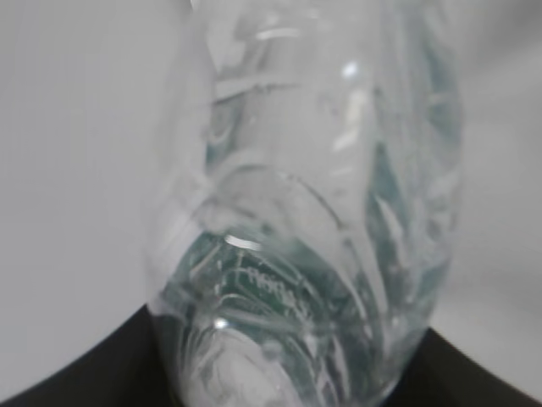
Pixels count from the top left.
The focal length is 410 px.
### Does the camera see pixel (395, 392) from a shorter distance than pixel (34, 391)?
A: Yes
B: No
B

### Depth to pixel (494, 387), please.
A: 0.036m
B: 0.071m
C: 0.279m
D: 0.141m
B

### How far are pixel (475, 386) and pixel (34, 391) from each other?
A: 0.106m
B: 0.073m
B

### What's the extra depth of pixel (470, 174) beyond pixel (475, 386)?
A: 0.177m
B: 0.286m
A

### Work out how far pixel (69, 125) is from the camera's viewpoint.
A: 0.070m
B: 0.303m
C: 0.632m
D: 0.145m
B

